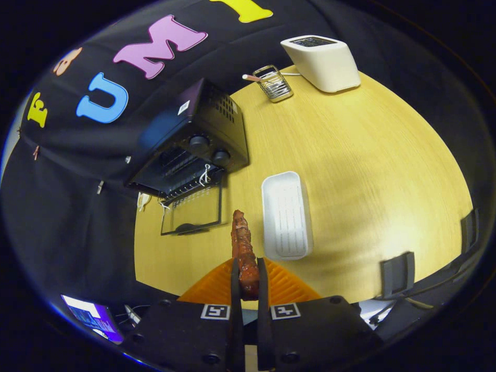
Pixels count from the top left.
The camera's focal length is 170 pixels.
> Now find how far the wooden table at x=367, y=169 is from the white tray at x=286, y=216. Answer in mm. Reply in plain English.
The distance of the white tray at x=286, y=216 from the wooden table at x=367, y=169 is about 181 millimeters.
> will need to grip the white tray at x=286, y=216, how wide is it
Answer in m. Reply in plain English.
From the image, the width of the white tray at x=286, y=216 is estimated at 0.079 meters.
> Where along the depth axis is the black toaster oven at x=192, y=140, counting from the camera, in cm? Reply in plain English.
The camera sees the black toaster oven at x=192, y=140 at a depth of 28.5 centimeters.
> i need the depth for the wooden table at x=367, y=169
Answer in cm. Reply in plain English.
The wooden table at x=367, y=169 sits 25.2 centimeters from the camera.
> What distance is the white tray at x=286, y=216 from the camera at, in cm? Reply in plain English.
The z-distance from the camera to the white tray at x=286, y=216 is 28.6 centimeters.
